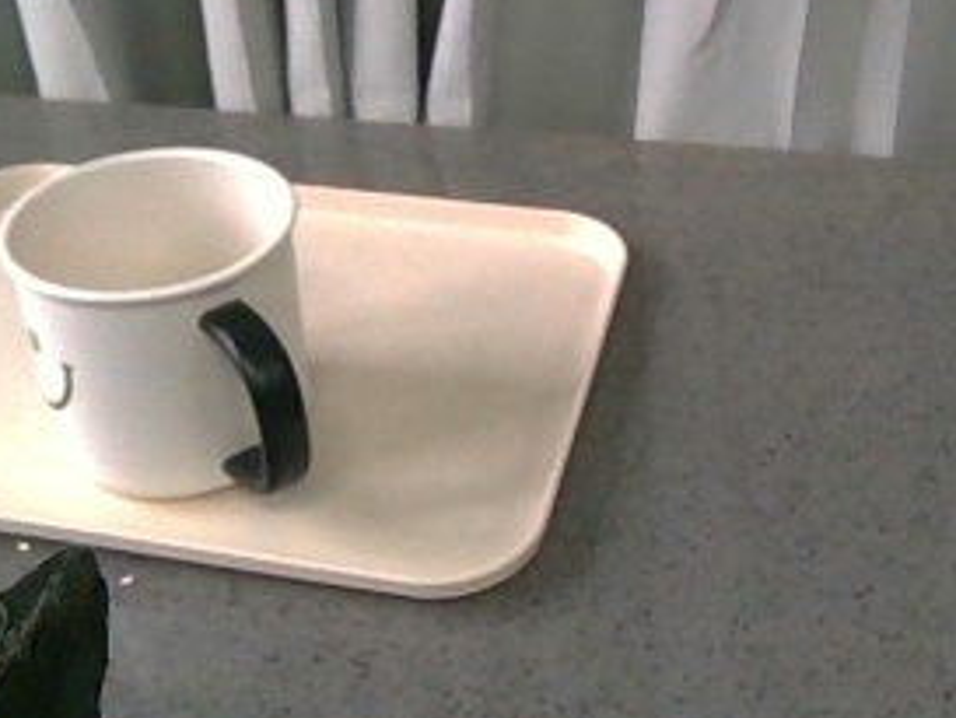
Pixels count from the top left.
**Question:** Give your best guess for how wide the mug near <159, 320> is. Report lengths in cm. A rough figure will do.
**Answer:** 8 cm.

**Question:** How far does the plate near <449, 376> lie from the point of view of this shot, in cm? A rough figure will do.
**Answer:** 53 cm.

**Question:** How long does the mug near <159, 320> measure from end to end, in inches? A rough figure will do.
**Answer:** 5 in.

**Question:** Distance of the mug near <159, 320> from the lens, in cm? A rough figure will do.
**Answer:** 42 cm.

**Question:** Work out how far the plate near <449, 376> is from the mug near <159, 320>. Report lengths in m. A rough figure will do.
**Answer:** 0.13 m.

